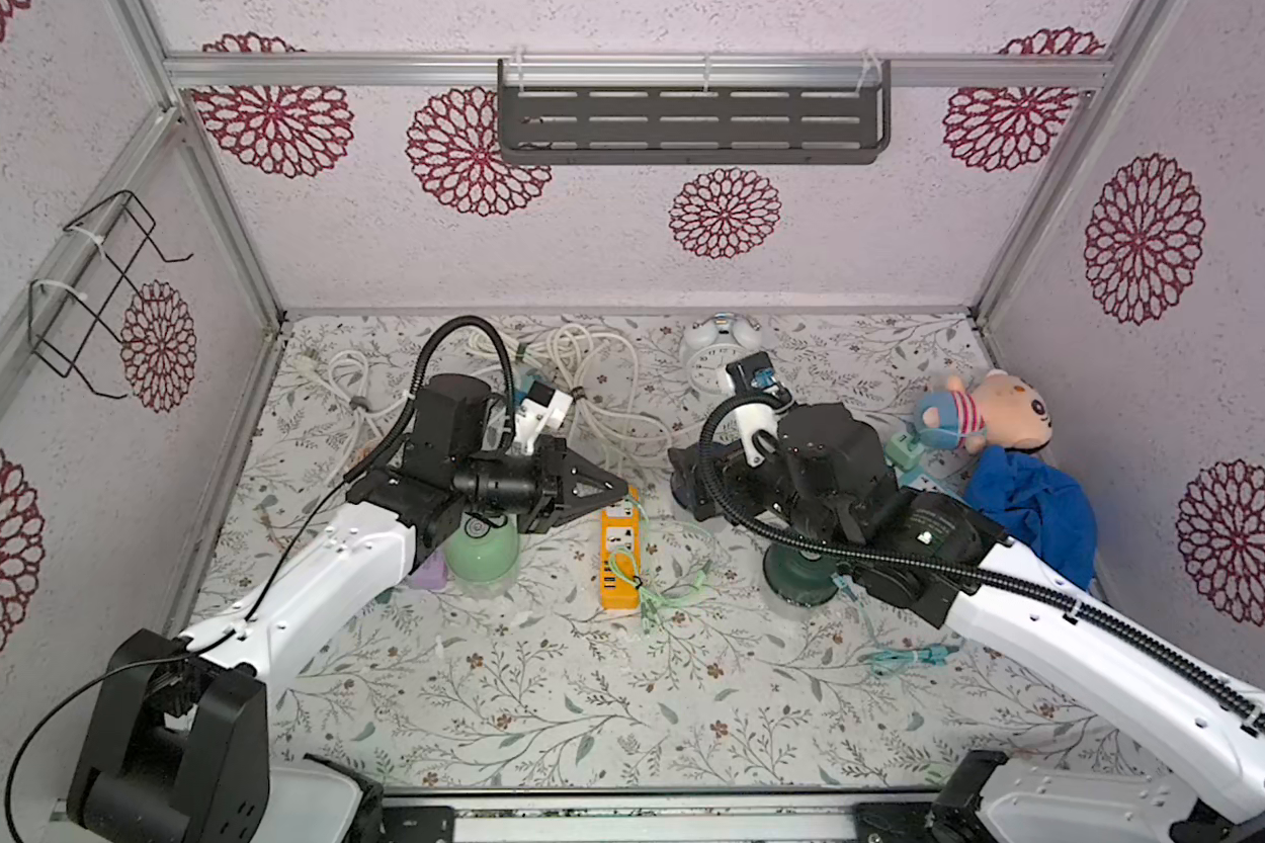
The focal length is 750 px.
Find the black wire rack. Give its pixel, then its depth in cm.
(84, 320), 77.5 cm
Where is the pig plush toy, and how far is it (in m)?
(1004, 413), 1.014 m
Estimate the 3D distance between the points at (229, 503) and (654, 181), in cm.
74.9
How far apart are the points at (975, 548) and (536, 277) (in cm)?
86.8
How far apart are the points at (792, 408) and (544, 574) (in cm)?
45.5
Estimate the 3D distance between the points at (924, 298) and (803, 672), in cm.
70.0
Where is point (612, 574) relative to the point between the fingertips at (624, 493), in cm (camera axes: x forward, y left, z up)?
14.2, 0.9, -11.8
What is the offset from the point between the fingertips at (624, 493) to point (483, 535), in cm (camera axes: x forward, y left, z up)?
9.9, 15.8, -6.3
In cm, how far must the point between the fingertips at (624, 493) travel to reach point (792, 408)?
21.5
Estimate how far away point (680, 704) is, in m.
0.85
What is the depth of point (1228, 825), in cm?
45.9
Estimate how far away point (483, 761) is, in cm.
81.3
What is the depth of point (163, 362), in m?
0.98
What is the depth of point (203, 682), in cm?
45.2
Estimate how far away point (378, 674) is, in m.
0.87
